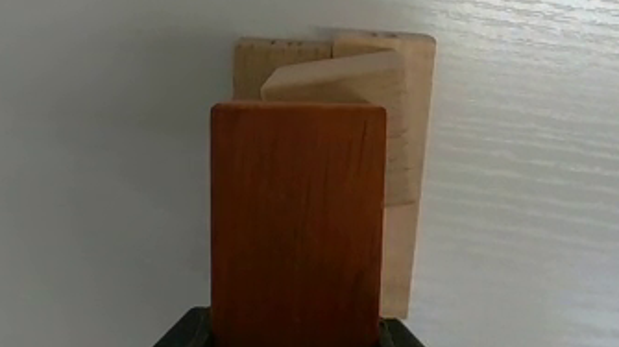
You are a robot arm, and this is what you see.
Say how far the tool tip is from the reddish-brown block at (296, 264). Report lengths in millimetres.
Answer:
28
